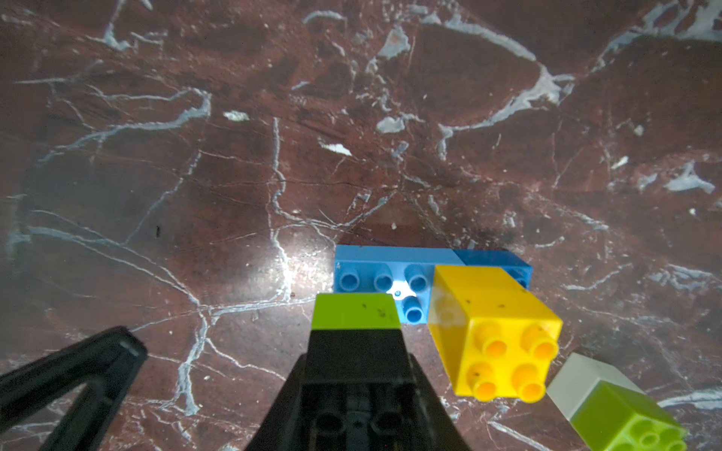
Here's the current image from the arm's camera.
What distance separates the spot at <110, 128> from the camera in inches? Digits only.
4.8
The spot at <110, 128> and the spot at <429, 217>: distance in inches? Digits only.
6.4
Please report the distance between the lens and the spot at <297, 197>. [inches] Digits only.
5.2
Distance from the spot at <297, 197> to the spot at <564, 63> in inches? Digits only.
5.4
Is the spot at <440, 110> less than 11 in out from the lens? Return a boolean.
true
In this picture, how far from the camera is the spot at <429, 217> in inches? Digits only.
5.3
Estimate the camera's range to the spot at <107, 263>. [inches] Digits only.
5.5
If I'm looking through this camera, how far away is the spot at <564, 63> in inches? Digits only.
4.5
